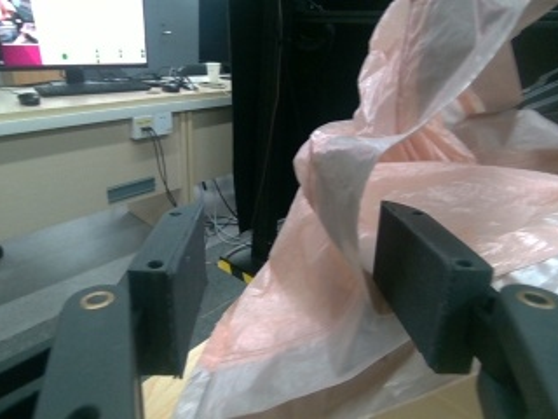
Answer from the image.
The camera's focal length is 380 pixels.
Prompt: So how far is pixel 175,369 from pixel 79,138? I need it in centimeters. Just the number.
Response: 139.6

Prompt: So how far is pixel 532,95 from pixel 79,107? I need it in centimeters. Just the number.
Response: 131.4

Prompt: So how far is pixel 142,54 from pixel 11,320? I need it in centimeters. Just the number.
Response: 123.4

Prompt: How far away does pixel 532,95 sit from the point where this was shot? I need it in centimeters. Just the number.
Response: 28.9

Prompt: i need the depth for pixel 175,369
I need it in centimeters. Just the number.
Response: 8.7

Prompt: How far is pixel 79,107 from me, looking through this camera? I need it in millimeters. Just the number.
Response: 1241

